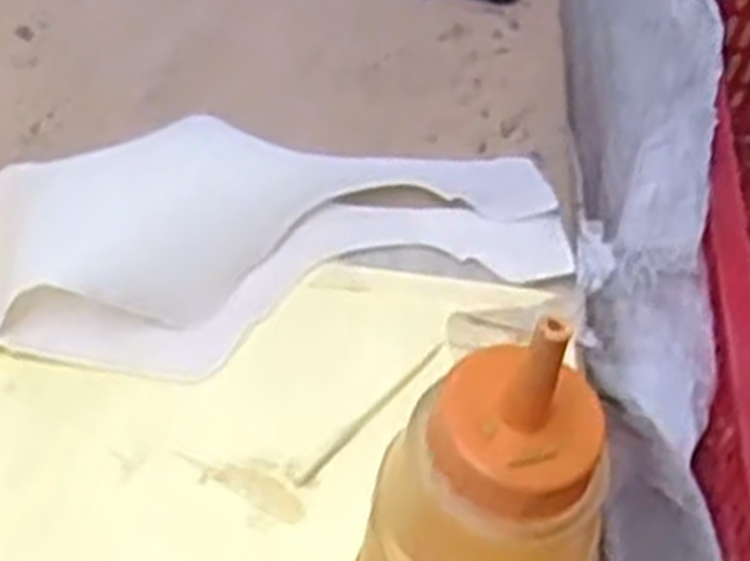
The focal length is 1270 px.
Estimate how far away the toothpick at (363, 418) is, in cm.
38.1
